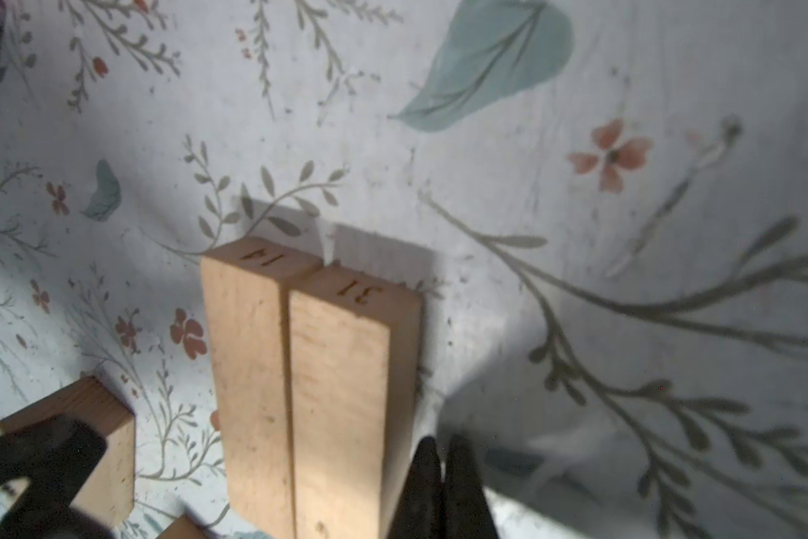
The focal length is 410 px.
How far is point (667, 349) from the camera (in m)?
0.070
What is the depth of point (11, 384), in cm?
21.1
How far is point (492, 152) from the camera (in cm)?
7.5
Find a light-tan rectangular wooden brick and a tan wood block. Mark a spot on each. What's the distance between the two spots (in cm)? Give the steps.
Light-tan rectangular wooden brick: at (104, 499), depth ≈ 16.5 cm
Tan wood block: at (250, 272), depth ≈ 8.9 cm
Offset across the image ≈ 13.3 cm
Depth offset = 16.5 - 8.9 = 7.6 cm
Total distance = sqrt(offset across the image^2 + depth offset^2) = sqrt(13.3^2 + 7.6^2) = 15.3 cm
